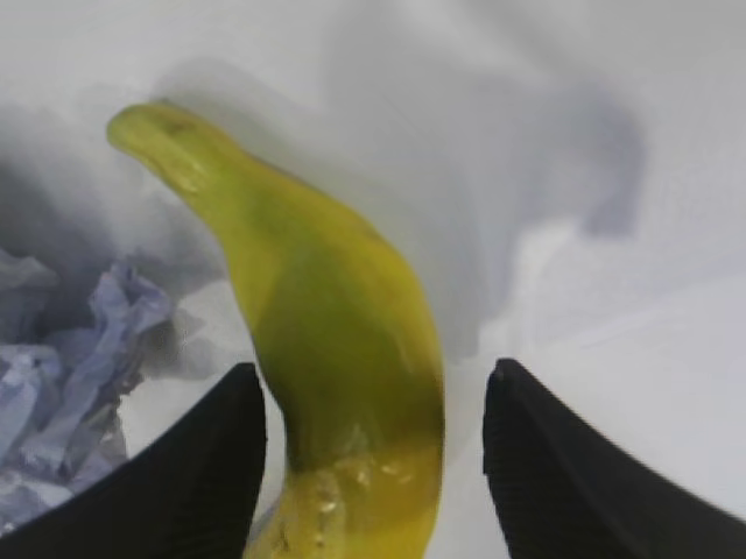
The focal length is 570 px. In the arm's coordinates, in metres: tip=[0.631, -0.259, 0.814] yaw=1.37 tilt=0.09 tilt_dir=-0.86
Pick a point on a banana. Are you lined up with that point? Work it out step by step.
Banana: at (332, 303)
Spot straight below the gripper: (369, 377)
Offset right in the picture: about -0.006 m
Offset up in the picture: about 0.025 m
Picture right, in the arm's axes = (cos(yaw), sin(yaw)) = (cos(1.37), sin(1.37)) = (0.199, 0.980)
Picture up, in the arm's axes = (-sin(yaw), cos(yaw)) = (-0.980, 0.199)
Move = offset right * picture right + offset up * picture up = -0.006 * (0.199, 0.980) + 0.025 * (-0.980, 0.199) = (-0.026, -0.001) m
Target = tip + move = (0.631, -0.259) + (-0.026, -0.001) = (0.605, -0.260) m
Length of the move = sqrt((-0.026)^2 + (-0.001)^2) = 0.026 m
Lined up (within 0.02 m)? 0.026 >= 0.02, so no
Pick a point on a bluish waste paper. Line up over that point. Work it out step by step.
Bluish waste paper: at (63, 379)
Spot straight below the gripper: (369, 377)
Offset right in the picture: about -0.054 m
Offset up in the picture: about 0.011 m
Picture right, in the arm's axes = (cos(yaw), sin(yaw)) = (cos(1.37), sin(1.37)) = (0.199, 0.980)
Picture up, in the arm's axes = (-sin(yaw), cos(yaw)) = (-0.980, 0.199)
Move = offset right * picture right + offset up * picture up = -0.054 * (0.199, 0.980) + 0.011 * (-0.980, 0.199) = (-0.022, -0.051) m
Target = tip + move = (0.631, -0.259) + (-0.022, -0.051) = (0.609, -0.310) m
Length of the move = sqrt((-0.022)^2 + (-0.051)^2) = 0.056 m
Lined up to begin with (within 0.02 m)? 0.056 >= 0.02, so no
